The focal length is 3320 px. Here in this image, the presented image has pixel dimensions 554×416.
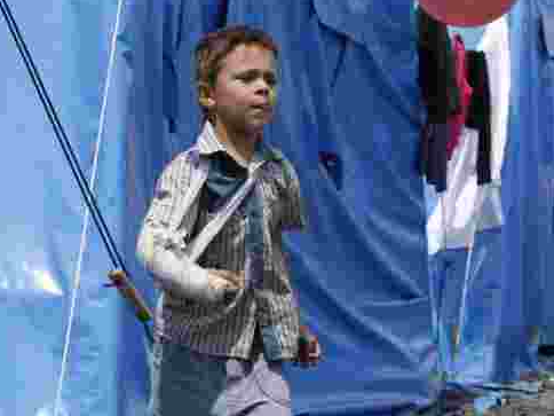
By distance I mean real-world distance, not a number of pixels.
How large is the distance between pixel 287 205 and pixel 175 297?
0.48m

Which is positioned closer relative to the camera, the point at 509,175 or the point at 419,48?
the point at 419,48

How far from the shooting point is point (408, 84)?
616 inches

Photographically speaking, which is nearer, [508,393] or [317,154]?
[317,154]

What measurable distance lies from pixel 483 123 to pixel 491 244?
121cm

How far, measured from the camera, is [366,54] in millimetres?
15063

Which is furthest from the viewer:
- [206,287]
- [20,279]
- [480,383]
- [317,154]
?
[480,383]

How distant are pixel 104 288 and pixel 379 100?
4.80 m

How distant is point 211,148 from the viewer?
311 inches

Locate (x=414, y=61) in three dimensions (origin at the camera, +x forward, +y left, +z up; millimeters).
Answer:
(15731, -653, 694)

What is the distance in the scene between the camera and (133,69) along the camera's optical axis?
10869mm

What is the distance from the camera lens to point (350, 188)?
14.6 metres

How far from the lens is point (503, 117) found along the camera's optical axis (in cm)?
1909

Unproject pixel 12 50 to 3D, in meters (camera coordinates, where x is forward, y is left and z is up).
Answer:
(11.08, 0.88, 0.52)

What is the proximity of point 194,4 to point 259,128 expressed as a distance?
154 inches

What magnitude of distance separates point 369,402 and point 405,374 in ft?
2.51

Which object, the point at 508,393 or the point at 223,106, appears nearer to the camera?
the point at 223,106

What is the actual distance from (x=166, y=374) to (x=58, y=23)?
3.27 m

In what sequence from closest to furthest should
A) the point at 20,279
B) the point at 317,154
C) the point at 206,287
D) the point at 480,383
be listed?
1. the point at 206,287
2. the point at 20,279
3. the point at 317,154
4. the point at 480,383

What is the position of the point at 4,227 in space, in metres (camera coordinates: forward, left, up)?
(10.96, 0.90, -0.06)

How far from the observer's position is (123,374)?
10662 mm

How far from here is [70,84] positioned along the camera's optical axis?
10899mm

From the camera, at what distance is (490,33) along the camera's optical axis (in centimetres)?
1929
